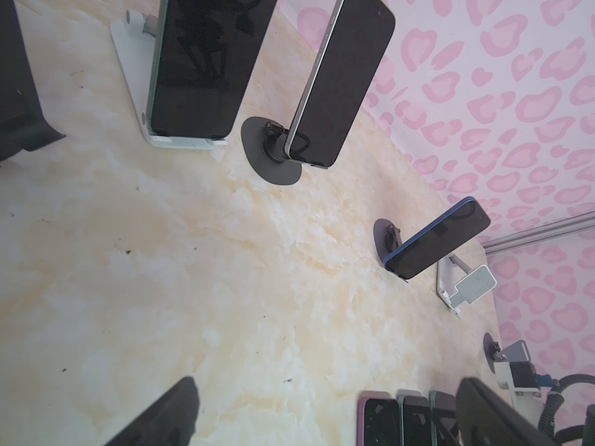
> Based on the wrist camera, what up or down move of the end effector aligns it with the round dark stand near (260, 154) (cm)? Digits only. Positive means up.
3.2
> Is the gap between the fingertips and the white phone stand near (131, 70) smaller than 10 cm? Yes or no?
No
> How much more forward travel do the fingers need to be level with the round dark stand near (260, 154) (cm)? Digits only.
25.7
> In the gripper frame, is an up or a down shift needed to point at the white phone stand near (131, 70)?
up
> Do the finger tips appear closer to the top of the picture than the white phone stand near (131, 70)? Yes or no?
No
